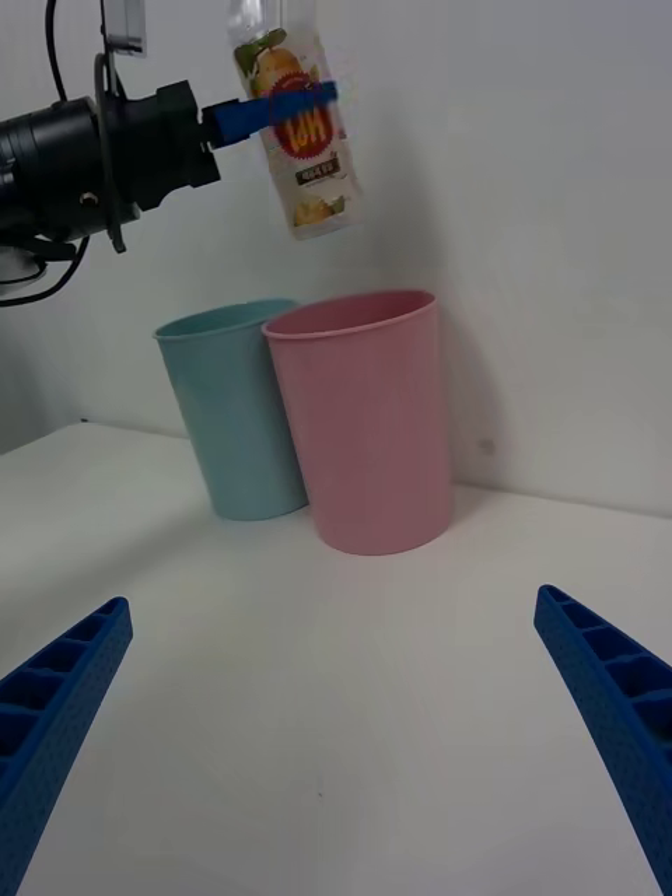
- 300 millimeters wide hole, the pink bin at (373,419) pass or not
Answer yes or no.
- Yes.
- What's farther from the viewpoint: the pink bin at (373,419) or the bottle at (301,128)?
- The pink bin.
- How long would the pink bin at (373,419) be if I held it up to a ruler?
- 265 millimeters.
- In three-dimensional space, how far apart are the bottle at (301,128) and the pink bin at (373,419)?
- 221 millimeters.
